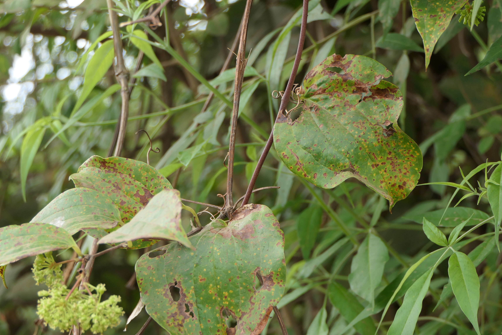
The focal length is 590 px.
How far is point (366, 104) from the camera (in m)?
0.338
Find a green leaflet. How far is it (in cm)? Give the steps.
Position in the image: (216, 284)
Edges: (171, 334), (276, 221)
Apparent size = √((276 - 171)² + (334 - 221)²) = 154 px
Real size ≈ 8.1 cm
Distance = focal length · real size / apparent size = 590 · 8.1 / 154 = 31.0 cm
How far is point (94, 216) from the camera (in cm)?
32.0
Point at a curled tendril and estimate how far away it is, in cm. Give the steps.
Position in the image: (151, 145)
Edges: (143, 129), (149, 164)
Apparent size = √((149 - 143)² + (164 - 129)²) = 36 px
Real size ≈ 2.6 cm
Distance = focal length · real size / apparent size = 590 · 2.6 / 36 = 42.6 cm
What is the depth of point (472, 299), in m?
0.308
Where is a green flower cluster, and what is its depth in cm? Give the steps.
Position in the image: (75, 304)
Edges: (32, 269), (115, 325)
Apparent size = √((115 - 32)² + (325 - 269)²) = 100 px
Real size ≈ 5.8 cm
Distance = focal length · real size / apparent size = 590 · 5.8 / 100 = 34.2 cm
